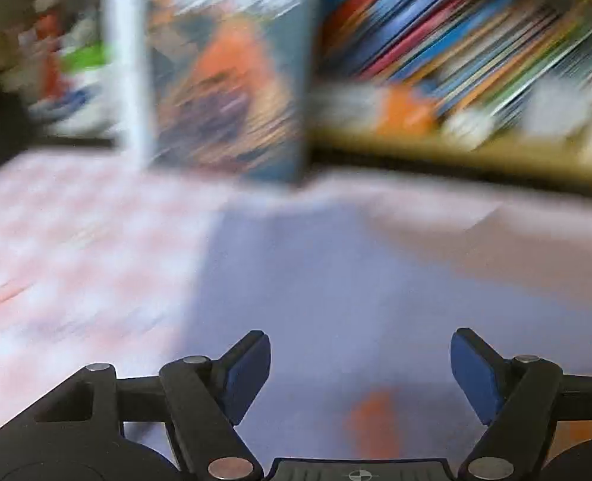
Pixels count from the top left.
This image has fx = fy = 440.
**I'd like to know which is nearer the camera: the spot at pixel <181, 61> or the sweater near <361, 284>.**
sweater near <361, 284>

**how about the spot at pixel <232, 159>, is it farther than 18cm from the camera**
yep

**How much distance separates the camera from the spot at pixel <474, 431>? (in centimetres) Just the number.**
20.5

